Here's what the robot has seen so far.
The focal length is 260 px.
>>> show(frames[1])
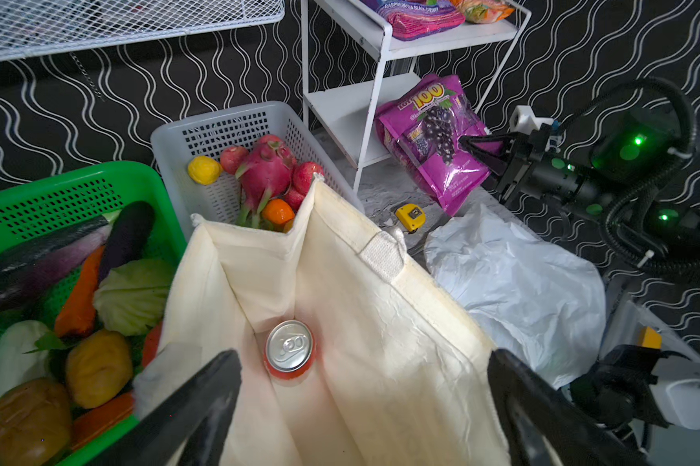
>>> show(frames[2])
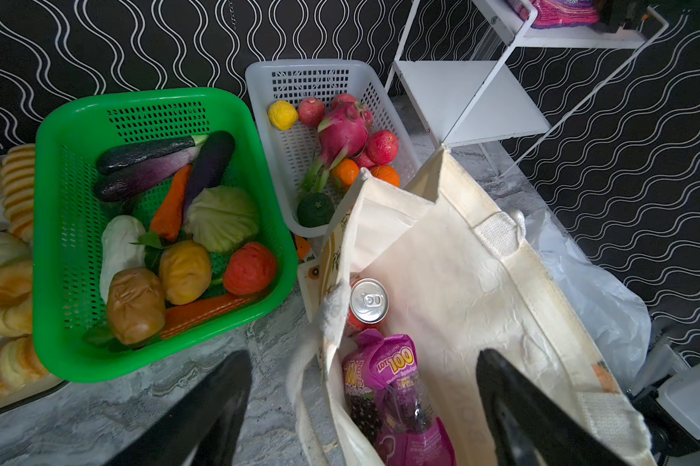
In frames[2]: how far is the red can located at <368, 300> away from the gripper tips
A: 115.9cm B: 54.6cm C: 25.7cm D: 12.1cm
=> C
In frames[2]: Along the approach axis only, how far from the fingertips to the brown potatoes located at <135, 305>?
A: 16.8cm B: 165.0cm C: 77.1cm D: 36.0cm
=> A
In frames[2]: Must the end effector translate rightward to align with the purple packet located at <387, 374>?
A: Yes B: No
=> A
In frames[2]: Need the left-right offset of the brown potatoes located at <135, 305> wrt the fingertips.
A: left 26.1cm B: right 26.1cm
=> A
